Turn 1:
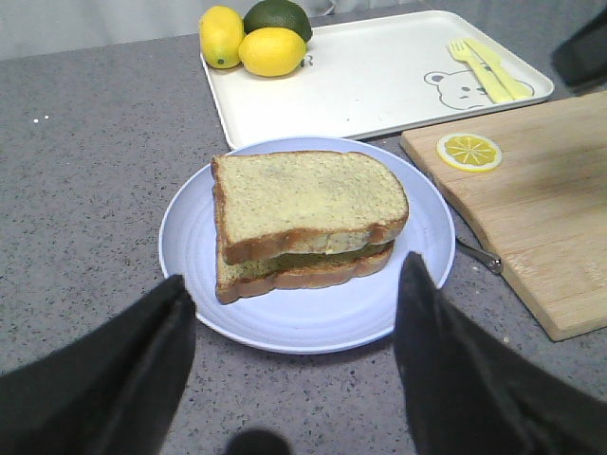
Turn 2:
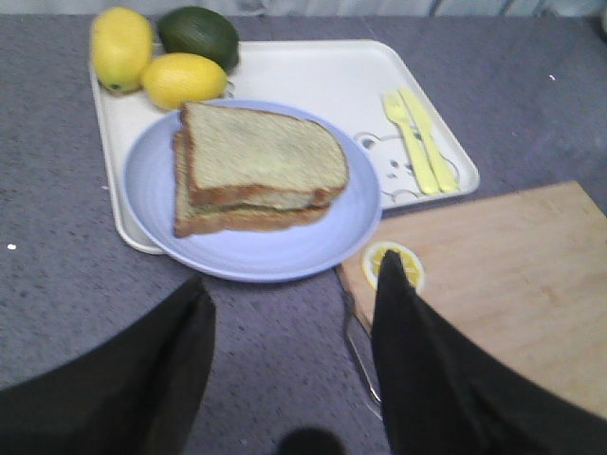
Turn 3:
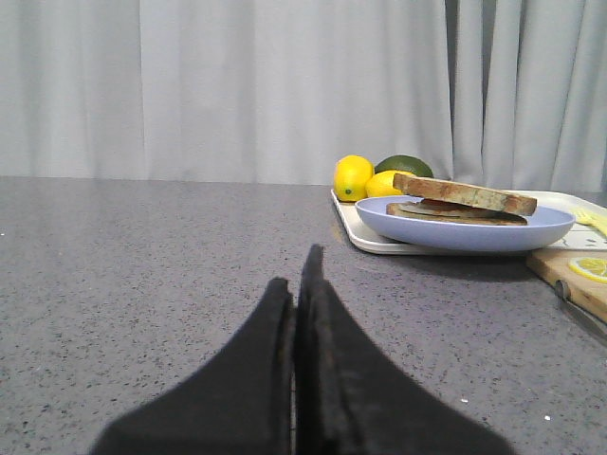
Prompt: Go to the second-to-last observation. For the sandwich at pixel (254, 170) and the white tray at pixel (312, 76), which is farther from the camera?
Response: the white tray

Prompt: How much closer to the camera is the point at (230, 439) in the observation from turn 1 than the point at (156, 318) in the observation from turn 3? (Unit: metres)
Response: 0.072 m

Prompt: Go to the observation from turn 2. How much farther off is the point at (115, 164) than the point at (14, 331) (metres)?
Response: around 0.103 m

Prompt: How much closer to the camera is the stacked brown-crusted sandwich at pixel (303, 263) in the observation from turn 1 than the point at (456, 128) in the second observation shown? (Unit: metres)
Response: 0.245 m

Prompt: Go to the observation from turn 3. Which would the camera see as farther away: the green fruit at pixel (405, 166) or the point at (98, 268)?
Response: the green fruit at pixel (405, 166)

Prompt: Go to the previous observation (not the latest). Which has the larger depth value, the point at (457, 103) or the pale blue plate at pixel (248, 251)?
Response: the point at (457, 103)

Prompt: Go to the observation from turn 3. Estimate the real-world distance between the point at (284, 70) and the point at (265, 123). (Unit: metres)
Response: around 0.090 m

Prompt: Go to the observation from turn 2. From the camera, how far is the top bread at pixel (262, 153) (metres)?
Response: around 0.386 m

